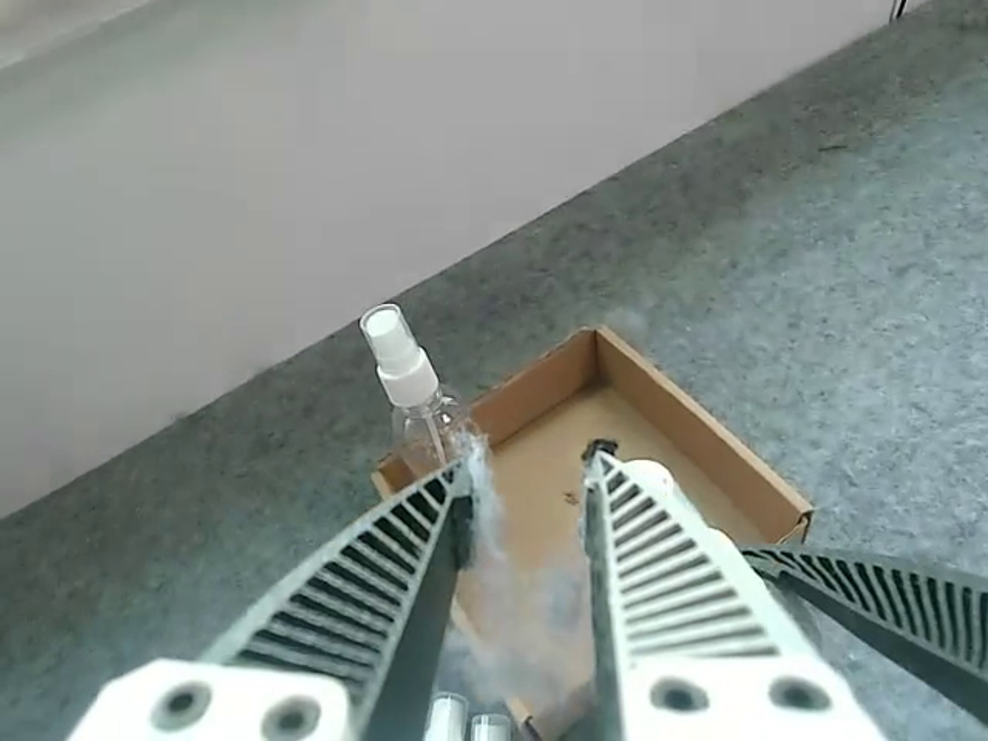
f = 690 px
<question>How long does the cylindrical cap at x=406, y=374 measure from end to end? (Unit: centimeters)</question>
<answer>approx. 4.5 centimeters</answer>
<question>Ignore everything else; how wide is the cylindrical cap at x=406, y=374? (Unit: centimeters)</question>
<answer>approx. 1.9 centimeters</answer>
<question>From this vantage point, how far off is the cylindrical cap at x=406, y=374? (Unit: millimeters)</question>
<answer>approx. 290 millimeters</answer>
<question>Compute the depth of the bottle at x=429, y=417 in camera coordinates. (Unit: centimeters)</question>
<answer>approx. 31.6 centimeters</answer>
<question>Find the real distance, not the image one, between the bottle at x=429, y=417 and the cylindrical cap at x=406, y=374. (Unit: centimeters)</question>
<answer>approx. 3.4 centimeters</answer>
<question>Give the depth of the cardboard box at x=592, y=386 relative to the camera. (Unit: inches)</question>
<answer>approx. 16.4 inches</answer>
